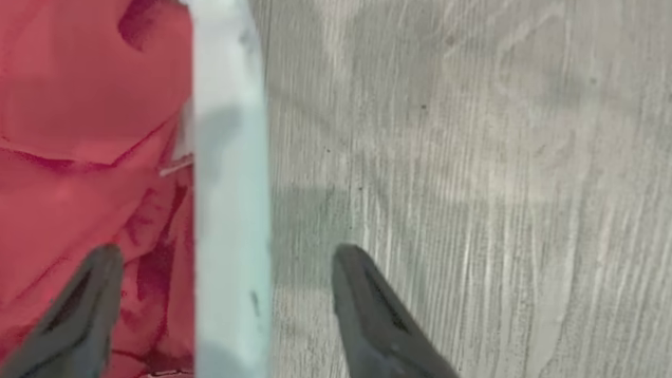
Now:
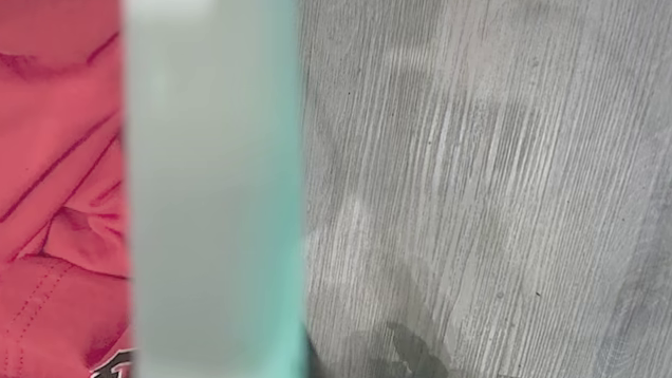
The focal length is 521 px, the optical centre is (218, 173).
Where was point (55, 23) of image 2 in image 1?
moved
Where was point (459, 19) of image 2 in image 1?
[479, 366]
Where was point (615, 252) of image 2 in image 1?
out of view
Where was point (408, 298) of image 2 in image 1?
out of view
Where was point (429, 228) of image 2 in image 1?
out of view
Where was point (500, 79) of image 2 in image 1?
out of view
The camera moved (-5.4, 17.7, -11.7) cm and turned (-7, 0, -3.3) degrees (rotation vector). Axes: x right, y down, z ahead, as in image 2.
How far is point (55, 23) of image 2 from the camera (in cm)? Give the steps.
In image 1: it moved, so can't triangulate
Depth: about 14.6 cm
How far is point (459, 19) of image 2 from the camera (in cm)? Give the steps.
In image 1: (479, 366)
Lens distortion: small
Without the rotation = (479, 366) rotated by (7, 0, 3.3) degrees = (460, 310)
Shift in y = 310 - 19 = 291 px
Pixels from centre = 310 - 173 = 137 px
Depth = (focal length * move down - pixels from centre * move ahead) / shift = (521 * 17.7 - 137 * (-11.7)) / 291 = (9221.7 - (-1602.9)) / 291 = 10824.6 / 291 = 37.2 cm
